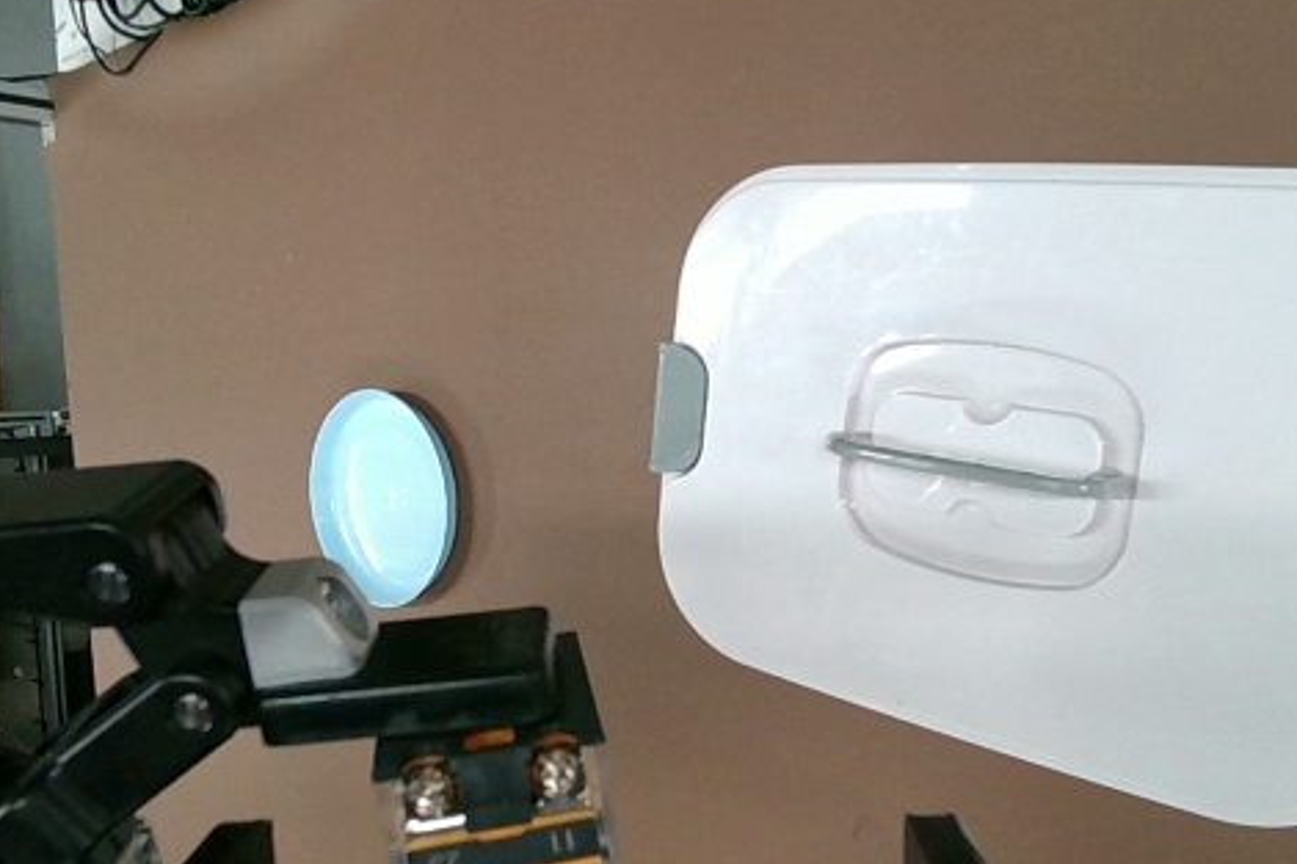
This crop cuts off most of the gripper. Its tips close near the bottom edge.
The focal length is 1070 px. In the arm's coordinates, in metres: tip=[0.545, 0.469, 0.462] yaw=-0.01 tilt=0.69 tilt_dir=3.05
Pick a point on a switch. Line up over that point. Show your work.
Switch: at (503, 843)
Where the gripper would land: (1135, 560)
Gap right in the image ≈ 0.017 m, ignoring height (the point only appears left of the landing spot because of the viewpoint)
Gap up in the image ≈ 0.016 m, ignoring height (the point only appears below the landing spot because of the viewpoint)
Image right, in the arm's axes = (cos(yaw), sin(yaw)) = (cos(-0.01), sin(-0.01)) = (1.000, -0.010)
Image up, in the arm's axes = (-sin(yaw), cos(yaw)) = (0.010, 1.000)
Move = gap right × image right + gap up × image up = 0.017 × (1.000, -0.010) + 0.016 × (0.010, 1.000) = (0.017, 0.016) m
Goal = tip + move = (0.545, 0.469) + (0.017, 0.016) = (0.562, 0.485) m
Distance to move = √(0.017² + 0.016²) = 0.023 m
Lined up before moving (within 0.02 m)? 0.023 ≥ 0.02, so no
